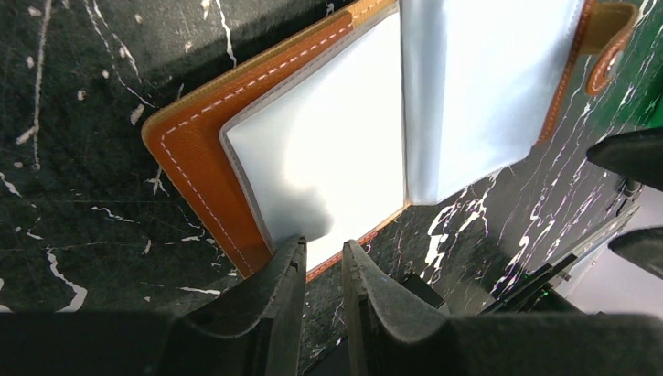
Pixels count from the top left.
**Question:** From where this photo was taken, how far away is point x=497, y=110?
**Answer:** 15.0 cm

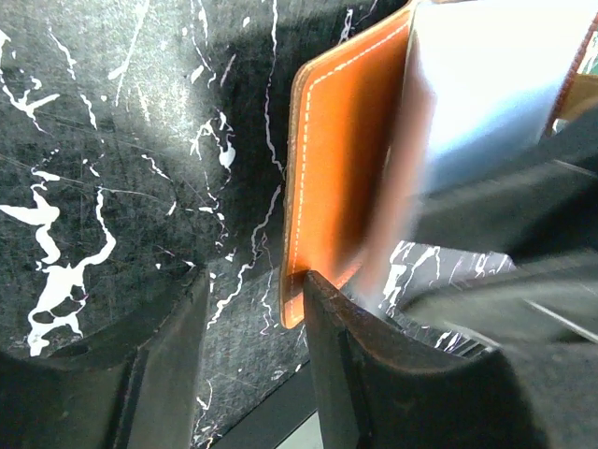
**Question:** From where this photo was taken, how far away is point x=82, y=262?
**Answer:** 11.3 cm

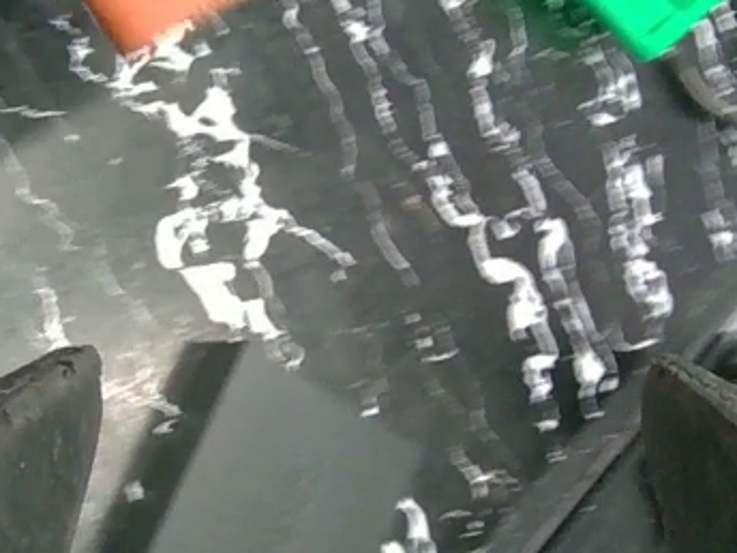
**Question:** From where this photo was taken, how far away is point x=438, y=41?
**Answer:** 45.1 cm

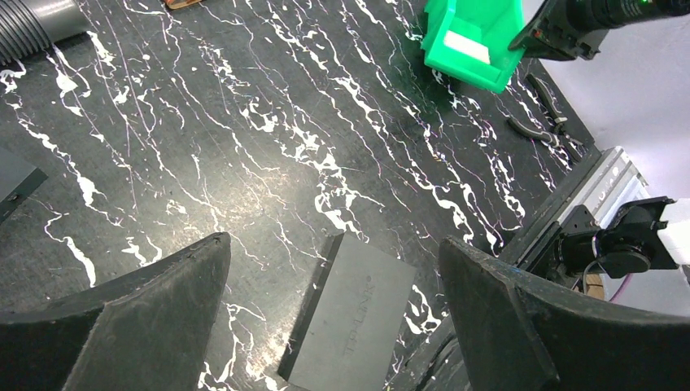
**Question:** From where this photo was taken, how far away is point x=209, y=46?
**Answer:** 40.6 cm

